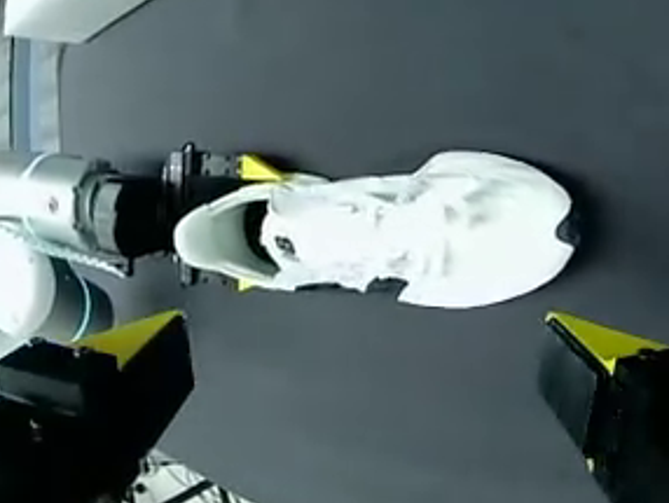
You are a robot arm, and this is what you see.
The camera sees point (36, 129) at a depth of 83.5 centimetres.
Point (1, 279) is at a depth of 43.5 centimetres.
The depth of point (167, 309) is 62.1 centimetres.
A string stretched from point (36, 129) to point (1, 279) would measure 54.0 centimetres.
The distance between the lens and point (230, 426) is 59.3 centimetres.
